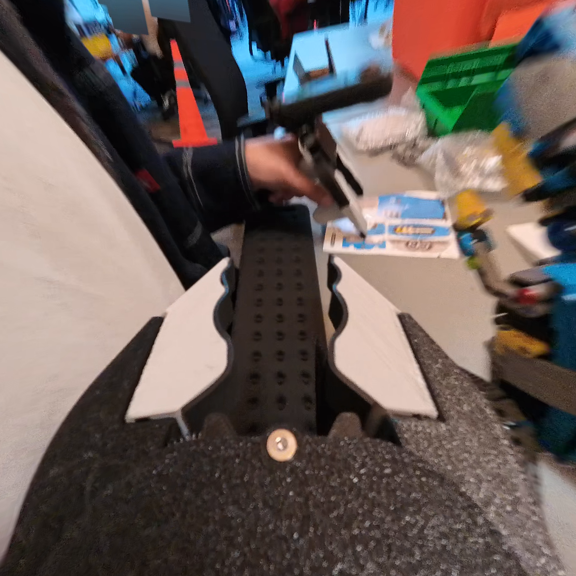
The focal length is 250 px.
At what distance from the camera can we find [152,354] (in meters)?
0.08

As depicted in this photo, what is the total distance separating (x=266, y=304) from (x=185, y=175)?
178 mm

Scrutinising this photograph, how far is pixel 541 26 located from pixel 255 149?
0.24 meters

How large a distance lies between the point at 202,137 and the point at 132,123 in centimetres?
239.1

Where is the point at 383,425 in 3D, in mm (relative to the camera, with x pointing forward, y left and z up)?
(64, -24, -34)

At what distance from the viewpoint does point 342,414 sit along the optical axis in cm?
6.1

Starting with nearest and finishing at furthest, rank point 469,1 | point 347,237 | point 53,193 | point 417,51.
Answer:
1. point 53,193
2. point 347,237
3. point 469,1
4. point 417,51

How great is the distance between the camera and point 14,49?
5.79 inches

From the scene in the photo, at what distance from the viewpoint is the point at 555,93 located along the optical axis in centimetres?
10.9

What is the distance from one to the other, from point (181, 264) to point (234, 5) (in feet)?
19.29

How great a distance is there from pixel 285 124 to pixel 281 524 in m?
0.32

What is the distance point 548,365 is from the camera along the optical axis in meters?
0.13

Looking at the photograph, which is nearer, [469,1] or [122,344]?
[122,344]

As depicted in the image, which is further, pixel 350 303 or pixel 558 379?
pixel 558 379

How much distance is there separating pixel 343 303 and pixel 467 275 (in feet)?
0.90

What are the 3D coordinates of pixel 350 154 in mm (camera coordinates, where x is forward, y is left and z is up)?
(509, -126, 273)

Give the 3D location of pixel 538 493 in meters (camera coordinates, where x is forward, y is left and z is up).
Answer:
(0.168, -0.163, -0.133)

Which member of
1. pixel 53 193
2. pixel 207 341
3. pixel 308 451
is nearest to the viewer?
pixel 308 451

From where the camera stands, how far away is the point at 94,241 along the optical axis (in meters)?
0.17

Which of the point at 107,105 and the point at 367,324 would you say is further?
the point at 107,105

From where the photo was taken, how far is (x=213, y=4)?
3038 millimetres

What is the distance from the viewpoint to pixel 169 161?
0.29 m

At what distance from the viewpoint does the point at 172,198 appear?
0.870 ft
